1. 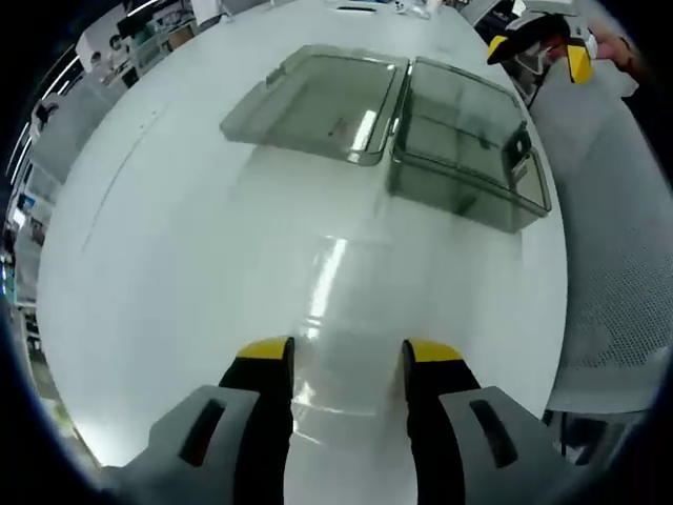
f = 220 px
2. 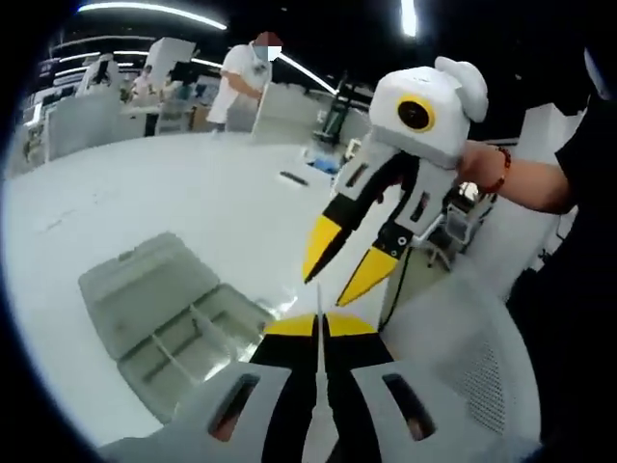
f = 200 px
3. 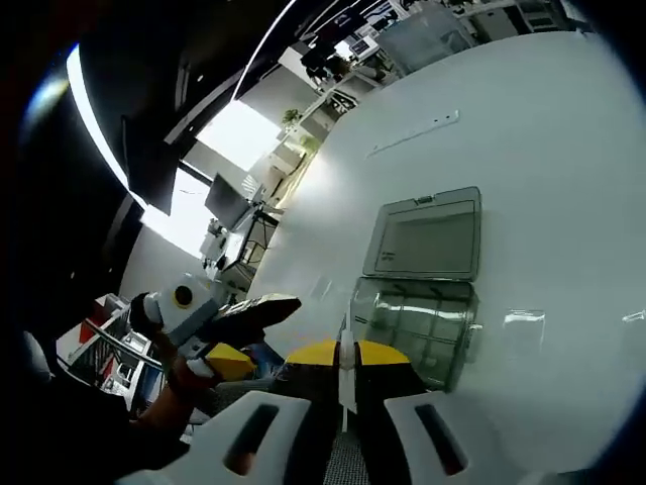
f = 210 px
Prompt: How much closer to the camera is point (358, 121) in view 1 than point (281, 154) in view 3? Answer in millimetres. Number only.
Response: 4058

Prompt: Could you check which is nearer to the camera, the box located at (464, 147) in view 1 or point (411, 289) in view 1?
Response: point (411, 289) in view 1

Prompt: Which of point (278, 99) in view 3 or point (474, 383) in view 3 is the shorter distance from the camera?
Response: point (474, 383) in view 3

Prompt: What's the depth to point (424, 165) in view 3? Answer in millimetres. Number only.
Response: 378

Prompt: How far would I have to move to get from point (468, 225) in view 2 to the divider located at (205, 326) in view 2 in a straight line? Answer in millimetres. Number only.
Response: 2406

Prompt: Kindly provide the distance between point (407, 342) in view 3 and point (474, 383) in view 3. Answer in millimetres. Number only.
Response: 106

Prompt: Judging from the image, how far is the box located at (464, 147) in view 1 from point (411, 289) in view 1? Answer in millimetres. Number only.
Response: 144

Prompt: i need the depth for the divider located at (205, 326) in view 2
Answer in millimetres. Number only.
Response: 160

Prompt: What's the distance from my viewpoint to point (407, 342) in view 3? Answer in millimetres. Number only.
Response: 240

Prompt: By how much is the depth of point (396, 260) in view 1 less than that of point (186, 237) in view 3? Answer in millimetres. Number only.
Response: 3162

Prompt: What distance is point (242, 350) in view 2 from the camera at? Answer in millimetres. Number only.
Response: 145

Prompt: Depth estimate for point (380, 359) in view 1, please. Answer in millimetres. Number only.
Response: 121

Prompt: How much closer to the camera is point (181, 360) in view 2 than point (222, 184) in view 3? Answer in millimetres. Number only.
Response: 670

